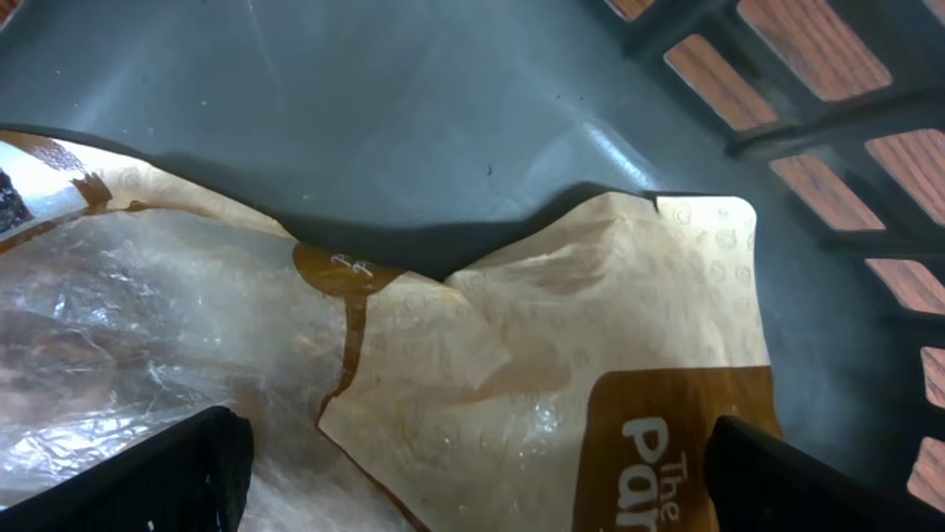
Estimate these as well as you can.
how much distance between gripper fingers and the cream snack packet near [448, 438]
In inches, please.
0.2
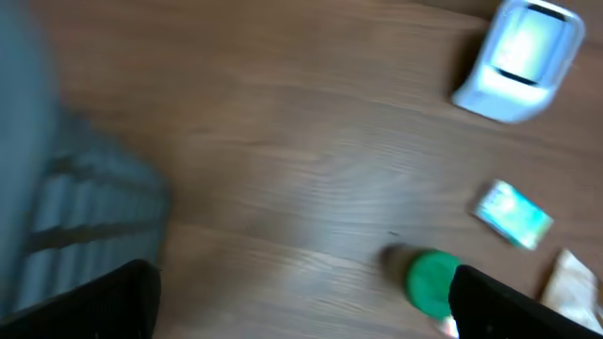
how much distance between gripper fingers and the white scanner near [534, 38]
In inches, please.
16.7
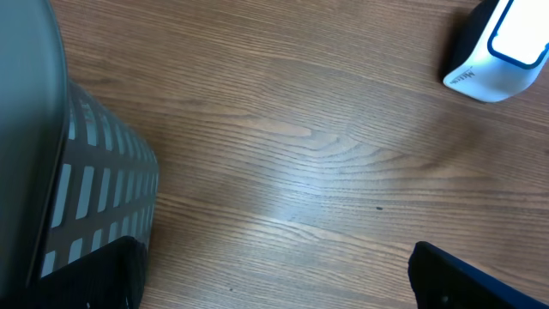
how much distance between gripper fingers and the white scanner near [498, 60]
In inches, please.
15.3
